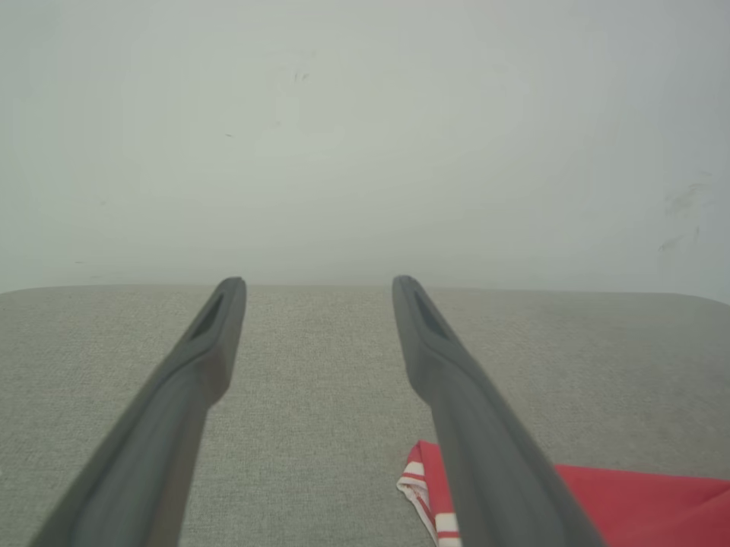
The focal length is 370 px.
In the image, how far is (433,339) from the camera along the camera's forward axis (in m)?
0.08

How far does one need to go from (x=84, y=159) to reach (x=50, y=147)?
0.05 metres

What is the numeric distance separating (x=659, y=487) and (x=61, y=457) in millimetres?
415

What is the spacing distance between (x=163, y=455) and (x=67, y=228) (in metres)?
0.71

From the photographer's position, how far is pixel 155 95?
50.7 centimetres

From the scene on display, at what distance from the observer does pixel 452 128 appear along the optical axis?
23.65 inches

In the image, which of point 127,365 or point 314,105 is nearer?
point 127,365

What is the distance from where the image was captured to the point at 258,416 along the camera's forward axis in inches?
11.20

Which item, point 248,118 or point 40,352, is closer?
point 40,352

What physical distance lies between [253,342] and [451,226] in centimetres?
44.2

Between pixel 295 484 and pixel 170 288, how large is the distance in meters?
0.31

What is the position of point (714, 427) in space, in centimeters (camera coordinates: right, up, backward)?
(30.3, -13.4, -33.5)

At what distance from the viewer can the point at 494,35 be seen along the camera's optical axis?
54.9 centimetres

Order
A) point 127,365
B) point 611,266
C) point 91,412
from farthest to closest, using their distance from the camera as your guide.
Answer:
point 611,266 > point 127,365 > point 91,412

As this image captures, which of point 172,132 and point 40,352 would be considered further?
point 172,132

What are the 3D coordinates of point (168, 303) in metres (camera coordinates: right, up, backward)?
(-0.230, -0.035, -0.418)

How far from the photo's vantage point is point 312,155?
1.915 feet

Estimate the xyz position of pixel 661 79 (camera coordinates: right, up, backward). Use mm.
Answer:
(486, 319, -618)

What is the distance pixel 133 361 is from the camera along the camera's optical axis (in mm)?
320

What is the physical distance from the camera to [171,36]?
1.565 ft

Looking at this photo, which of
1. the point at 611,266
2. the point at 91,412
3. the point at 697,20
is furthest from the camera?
the point at 611,266

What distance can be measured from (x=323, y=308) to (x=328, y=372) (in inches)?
4.52

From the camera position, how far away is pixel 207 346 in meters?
0.08
